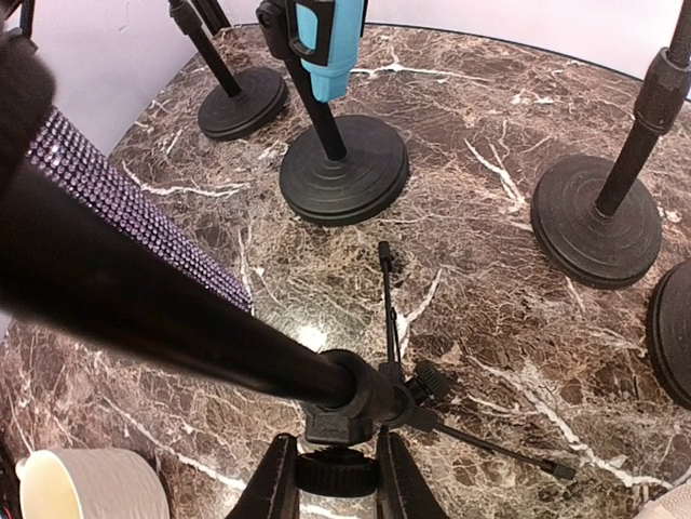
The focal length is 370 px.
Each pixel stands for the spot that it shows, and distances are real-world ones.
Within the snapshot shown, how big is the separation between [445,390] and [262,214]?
0.702 ft

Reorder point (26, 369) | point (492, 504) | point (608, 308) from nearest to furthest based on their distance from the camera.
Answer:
point (492, 504) < point (608, 308) < point (26, 369)

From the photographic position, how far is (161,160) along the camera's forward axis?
0.404m

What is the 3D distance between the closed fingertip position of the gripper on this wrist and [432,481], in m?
0.145

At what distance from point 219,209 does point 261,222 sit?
0.053 metres

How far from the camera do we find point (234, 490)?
0.732 ft

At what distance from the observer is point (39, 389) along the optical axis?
0.314 meters

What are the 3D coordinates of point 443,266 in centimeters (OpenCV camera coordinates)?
(7.6, 0.4, 25.4)

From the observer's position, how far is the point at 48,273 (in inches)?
1.15

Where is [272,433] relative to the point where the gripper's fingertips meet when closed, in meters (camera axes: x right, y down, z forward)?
(-0.044, 0.068, 0.142)

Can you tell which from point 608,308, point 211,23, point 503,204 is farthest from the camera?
point 211,23

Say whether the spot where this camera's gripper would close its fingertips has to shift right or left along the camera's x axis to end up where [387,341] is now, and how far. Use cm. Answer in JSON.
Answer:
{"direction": "right", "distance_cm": 3.4}

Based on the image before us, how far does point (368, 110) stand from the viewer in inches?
13.37

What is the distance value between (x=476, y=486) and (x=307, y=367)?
19.2cm

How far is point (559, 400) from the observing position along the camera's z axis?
19.3 cm

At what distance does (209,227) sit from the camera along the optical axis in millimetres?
330

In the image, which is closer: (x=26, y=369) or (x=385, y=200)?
(x=385, y=200)

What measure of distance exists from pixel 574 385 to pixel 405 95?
0.962 ft

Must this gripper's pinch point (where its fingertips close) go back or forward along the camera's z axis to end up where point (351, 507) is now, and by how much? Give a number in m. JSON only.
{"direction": "back", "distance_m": 0.034}

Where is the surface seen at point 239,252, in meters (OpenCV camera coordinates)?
(-0.082, -0.007, 0.309)

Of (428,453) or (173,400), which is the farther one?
(173,400)

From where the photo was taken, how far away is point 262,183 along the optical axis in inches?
13.22

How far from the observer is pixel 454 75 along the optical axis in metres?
0.333

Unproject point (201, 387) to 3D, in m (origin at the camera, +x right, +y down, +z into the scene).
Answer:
(-0.105, 0.099, 0.265)

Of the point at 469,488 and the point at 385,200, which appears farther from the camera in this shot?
the point at 385,200

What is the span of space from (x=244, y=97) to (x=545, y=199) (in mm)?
316

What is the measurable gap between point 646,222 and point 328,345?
0.827 feet
